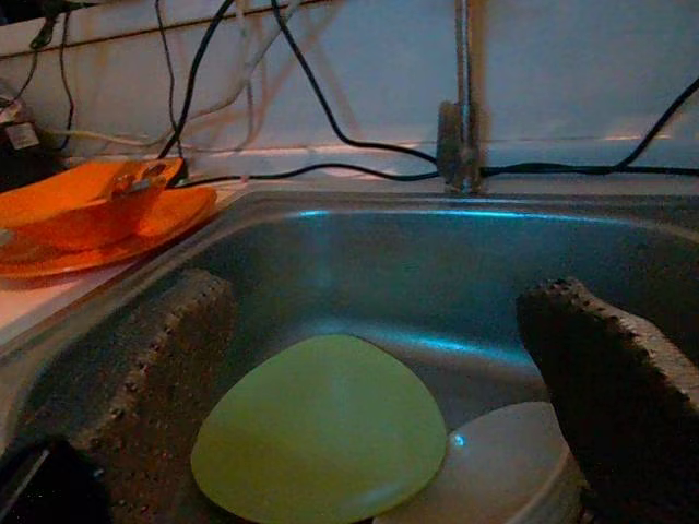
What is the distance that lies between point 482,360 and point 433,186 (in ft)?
0.639

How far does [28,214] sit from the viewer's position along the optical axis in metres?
0.471

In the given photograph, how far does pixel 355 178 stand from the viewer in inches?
21.08

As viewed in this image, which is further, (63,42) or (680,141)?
(63,42)

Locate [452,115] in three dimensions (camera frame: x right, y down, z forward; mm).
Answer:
(94, -131, 405)

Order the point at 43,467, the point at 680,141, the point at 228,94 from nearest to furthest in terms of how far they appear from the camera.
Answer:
the point at 43,467, the point at 680,141, the point at 228,94

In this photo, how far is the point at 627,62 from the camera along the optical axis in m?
0.392

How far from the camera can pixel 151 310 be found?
7.5 cm

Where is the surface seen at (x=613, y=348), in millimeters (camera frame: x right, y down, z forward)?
(42, 15, 71)

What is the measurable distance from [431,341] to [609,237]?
8.16 inches

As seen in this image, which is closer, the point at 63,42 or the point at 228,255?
the point at 228,255

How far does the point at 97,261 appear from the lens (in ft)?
1.343

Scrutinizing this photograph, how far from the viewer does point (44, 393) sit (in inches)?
11.12

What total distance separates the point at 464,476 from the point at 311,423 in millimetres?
147

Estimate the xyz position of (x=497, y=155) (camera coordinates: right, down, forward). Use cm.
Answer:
(16.0, -11.0, 47.6)

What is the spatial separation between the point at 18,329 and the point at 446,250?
371mm

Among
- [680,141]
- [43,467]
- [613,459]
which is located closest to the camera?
[43,467]

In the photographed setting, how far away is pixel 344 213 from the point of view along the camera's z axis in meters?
0.468

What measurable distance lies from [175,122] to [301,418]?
436mm

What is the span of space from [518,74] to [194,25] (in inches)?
14.78

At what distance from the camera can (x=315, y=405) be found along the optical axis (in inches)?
17.07

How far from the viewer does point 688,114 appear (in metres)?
0.394

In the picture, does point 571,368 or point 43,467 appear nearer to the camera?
point 43,467
